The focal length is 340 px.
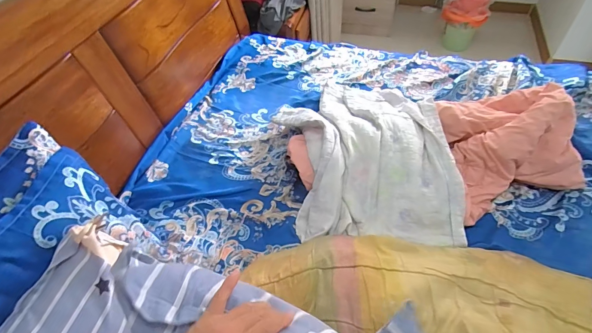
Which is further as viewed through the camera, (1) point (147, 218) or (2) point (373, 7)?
(2) point (373, 7)

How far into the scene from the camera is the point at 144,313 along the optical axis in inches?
14.78

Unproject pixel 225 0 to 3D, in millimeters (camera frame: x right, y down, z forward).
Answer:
(-345, -806, 1678)

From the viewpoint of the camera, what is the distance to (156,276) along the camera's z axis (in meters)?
0.421

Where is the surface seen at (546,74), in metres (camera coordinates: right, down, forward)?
(1.068, -0.394, 1.472)

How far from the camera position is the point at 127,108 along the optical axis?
1.185 m

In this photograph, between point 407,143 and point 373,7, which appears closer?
point 407,143

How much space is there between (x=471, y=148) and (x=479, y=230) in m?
0.256

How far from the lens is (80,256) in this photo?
2.240 feet

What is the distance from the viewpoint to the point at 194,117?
57.09 inches

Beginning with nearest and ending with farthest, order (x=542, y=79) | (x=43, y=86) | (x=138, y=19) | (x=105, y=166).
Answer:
(x=43, y=86)
(x=105, y=166)
(x=138, y=19)
(x=542, y=79)

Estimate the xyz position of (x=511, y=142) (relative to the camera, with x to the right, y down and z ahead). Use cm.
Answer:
(65.1, -7.2, 104.0)

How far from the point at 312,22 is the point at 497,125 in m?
1.585

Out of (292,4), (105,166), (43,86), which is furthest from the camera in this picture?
(292,4)

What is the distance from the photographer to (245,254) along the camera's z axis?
1044 millimetres

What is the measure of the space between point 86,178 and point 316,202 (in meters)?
0.620

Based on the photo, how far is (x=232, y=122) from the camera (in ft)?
4.701

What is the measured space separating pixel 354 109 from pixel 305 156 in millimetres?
333

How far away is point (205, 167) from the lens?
128.2 centimetres

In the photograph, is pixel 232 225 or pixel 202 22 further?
pixel 202 22

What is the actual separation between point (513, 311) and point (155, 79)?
1.327m

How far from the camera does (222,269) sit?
1.004 metres

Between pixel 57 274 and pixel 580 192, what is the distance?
4.716 ft
